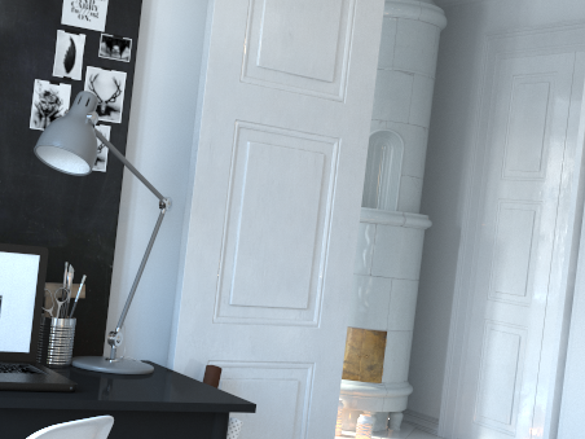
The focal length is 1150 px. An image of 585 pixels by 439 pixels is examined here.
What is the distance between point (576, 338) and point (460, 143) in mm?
2864

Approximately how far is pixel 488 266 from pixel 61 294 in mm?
4203

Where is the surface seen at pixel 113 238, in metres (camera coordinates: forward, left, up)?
(3.32, 0.52, -0.06)

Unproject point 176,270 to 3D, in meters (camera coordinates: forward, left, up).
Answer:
(3.49, 0.35, -0.15)

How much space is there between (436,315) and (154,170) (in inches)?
165

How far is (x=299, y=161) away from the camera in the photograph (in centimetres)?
356

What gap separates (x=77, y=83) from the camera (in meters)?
3.24

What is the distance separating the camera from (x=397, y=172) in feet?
22.8

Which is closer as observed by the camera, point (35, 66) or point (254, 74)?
point (35, 66)

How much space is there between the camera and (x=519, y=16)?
696 cm

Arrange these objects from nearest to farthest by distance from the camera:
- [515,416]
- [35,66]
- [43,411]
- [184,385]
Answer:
[43,411], [184,385], [35,66], [515,416]

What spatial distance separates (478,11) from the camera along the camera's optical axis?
7299 millimetres

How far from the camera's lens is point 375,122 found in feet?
22.6

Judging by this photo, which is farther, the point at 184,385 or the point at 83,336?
the point at 83,336

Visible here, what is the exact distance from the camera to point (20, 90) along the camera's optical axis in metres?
3.16

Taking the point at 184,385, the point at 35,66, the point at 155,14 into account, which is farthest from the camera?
the point at 155,14

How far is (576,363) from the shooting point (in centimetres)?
461

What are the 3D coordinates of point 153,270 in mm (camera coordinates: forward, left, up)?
(3455, 421, -153)

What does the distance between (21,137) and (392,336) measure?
160 inches

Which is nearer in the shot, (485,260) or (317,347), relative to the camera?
(317,347)

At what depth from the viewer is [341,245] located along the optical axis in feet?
12.1

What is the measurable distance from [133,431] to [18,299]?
47 centimetres

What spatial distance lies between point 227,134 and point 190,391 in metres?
0.87
